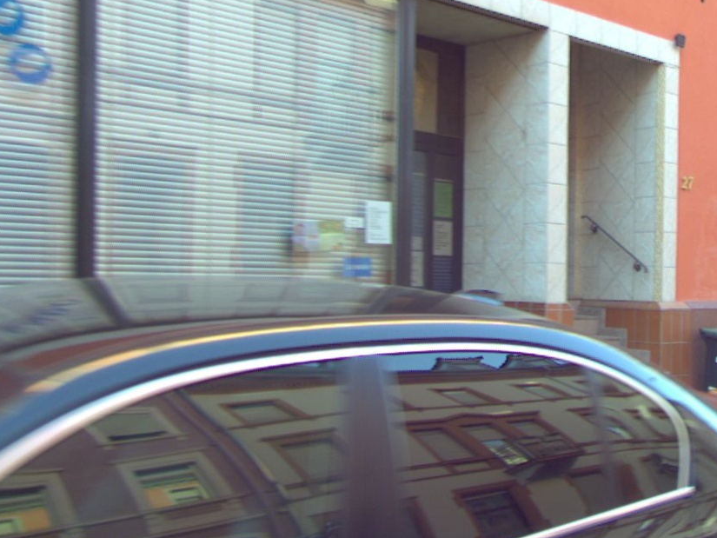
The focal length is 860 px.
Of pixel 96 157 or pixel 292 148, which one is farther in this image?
pixel 292 148

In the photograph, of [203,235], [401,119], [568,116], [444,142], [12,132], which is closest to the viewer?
[12,132]

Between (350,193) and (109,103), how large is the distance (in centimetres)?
171

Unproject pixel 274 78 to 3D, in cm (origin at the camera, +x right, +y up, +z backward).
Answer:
(-55, 123, -596)

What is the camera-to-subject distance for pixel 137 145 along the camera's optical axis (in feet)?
17.9

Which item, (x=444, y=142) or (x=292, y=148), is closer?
(x=292, y=148)

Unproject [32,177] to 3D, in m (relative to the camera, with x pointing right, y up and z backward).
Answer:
(-1.80, 0.49, -5.18)

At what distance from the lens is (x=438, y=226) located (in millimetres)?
7740

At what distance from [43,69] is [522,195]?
388 cm

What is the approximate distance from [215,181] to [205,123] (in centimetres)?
35

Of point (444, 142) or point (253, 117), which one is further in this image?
point (444, 142)

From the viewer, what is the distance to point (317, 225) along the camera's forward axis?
238 inches

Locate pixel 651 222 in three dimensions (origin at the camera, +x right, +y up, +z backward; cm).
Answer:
(284, 45, -807)

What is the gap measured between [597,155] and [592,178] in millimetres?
238

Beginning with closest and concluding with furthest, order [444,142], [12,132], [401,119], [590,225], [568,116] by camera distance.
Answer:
[12,132] → [401,119] → [568,116] → [444,142] → [590,225]

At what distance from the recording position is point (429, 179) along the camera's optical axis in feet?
25.2

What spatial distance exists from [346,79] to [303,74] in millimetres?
358

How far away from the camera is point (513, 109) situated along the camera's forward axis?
293 inches

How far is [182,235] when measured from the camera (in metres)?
5.61

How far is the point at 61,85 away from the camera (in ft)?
17.2

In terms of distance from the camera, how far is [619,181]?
8427mm

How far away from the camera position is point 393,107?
6497 millimetres

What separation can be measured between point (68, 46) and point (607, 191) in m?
5.36
